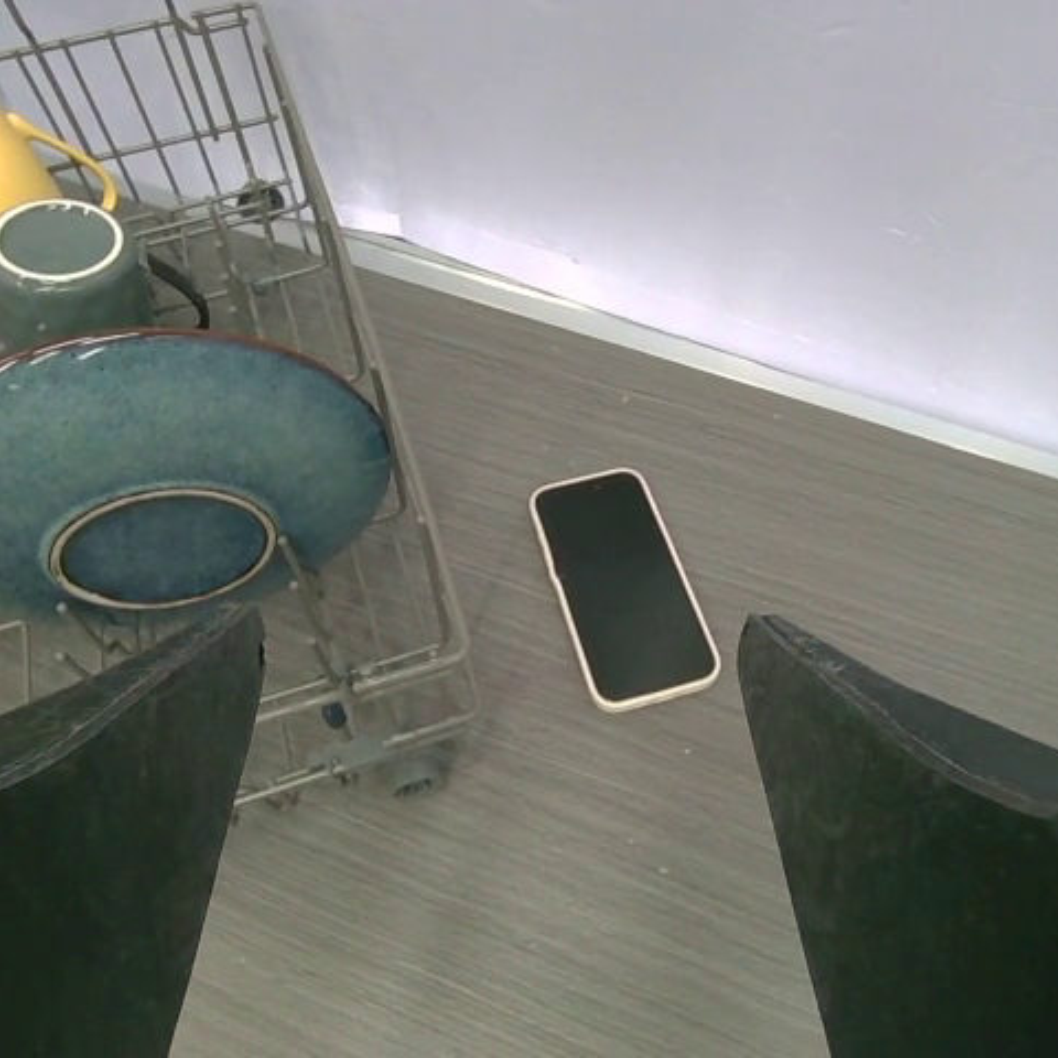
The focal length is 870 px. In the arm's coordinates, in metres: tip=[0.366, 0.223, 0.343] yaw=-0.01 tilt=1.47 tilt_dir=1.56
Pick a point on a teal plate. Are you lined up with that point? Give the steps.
Teal plate: at (124, 472)
Spot straight below the gripper: (517, 940)
Gap right in the picture ≈ -0.148 m
Gap up in the picture ≈ 0.133 m
Picture right, in the arm's axes = (cos(yaw), sin(yaw)) = (cos(-0.01), sin(-0.01)) = (1.000, -0.010)
Picture up, in the arm's axes = (-sin(yaw), cos(yaw)) = (0.010, 1.000)
Move = gap right * picture right + gap up * picture up = -0.148 * (1.000, -0.010) + 0.133 * (0.010, 1.000) = (-0.147, 0.134) m
New position = tip + move = (0.366, 0.223) + (-0.147, 0.134) = (0.219, 0.357) m
Length of the move = sqrt((-0.147)^2 + 0.134^2) = 0.199 m
Lined up (within 0.02 m)? 0.199 >= 0.02, so no
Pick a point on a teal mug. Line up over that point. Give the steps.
Teal mug: at (60, 263)
Spot straight below the gripper: (517, 940)
Gap right in the picture ≈ -0.255 m
Gap up in the picture ≈ 0.322 m
Picture right, in the arm's axes = (cos(yaw), sin(yaw)) = (cos(-0.01), sin(-0.01)) = (1.000, -0.010)
Picture up, in the arm's axes = (-sin(yaw), cos(yaw)) = (0.010, 1.000)
Move = gap right * picture right + gap up * picture up = -0.255 * (1.000, -0.010) + 0.322 * (0.010, 1.000) = (-0.252, 0.325) m
New position = tip + move = (0.366, 0.223) + (-0.252, 0.325) = (0.114, 0.548) m
Length of the move = sqrt((-0.252)^2 + 0.325^2) = 0.411 m
Already lined up (within 0.02 m)? 0.411 >= 0.02, so no
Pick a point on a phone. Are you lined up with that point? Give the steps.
Phone: at (644, 644)
Spot straight below the gripper: (517, 940)
Gap right in the picture ≈ 0.072 m
Gap up in the picture ≈ 0.153 m
Picture right, in the arm's axes = (cos(yaw), sin(yaw)) = (cos(-0.01), sin(-0.01)) = (1.000, -0.010)
Picture up, in the arm's axes = (-sin(yaw), cos(yaw)) = (0.010, 1.000)
Move = gap right * picture right + gap up * picture up = 0.072 * (1.000, -0.010) + 0.153 * (0.010, 1.000) = (0.074, 0.152) m
New position = tip + move = (0.366, 0.223) + (0.074, 0.152) = (0.440, 0.375) m
Length of the move = sqrt(0.074^2 + 0.152^2) = 0.169 m
Lined up (within 0.02 m)? 0.169 >= 0.02, so no
